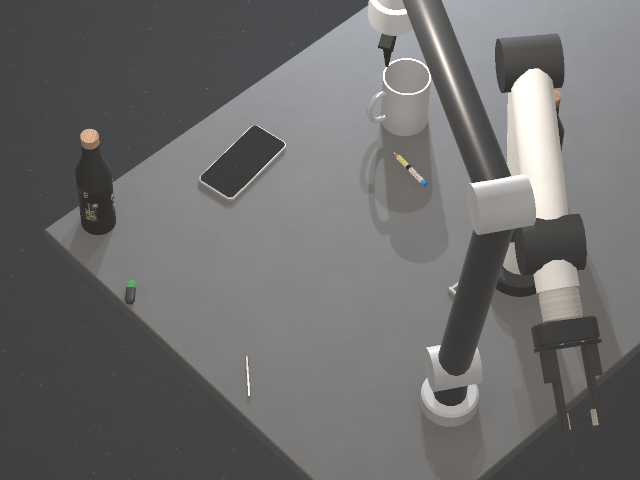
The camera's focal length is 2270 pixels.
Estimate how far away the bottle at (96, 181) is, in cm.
376.2
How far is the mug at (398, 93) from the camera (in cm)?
413.9
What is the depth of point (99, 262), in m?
3.830
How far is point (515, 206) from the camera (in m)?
3.024
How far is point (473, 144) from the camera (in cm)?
310.2
